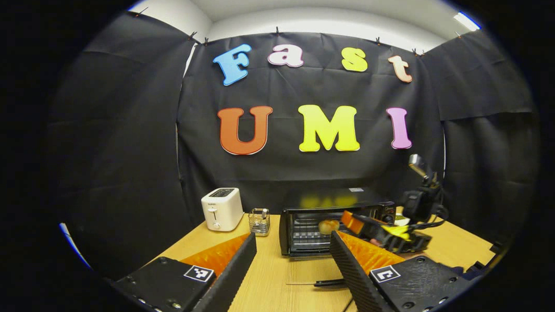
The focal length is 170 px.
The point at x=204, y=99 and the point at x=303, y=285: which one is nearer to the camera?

The point at x=303, y=285

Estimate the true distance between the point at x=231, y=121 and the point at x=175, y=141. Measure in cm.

35.4 cm

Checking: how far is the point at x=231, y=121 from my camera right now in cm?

85.9 cm

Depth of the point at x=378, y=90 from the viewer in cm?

77.8 cm

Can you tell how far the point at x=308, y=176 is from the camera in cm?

80.1 cm

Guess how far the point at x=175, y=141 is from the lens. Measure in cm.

82.3 cm

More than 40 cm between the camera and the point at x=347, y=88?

Yep

